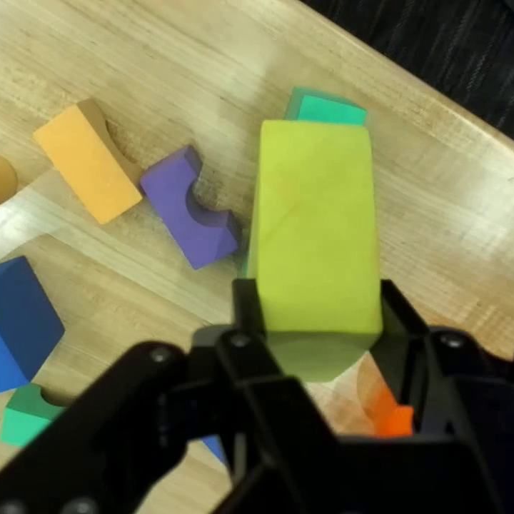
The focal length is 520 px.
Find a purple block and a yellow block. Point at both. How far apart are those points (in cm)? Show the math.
Purple block: pixel (205, 230), depth ≈ 36.0 cm
Yellow block: pixel (101, 173), depth ≈ 35.1 cm
Gap in the image plane ≈ 8.0 cm
Depth gap = 36.0 - 35.1 = 0.9 cm
Total distance = sqrt(gap in the image plane^2 + depth gap^2) = sqrt(8.0^2 + 0.9^2) = 8.1 cm
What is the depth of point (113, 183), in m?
0.35
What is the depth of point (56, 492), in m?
0.08
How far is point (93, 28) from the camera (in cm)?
35.4
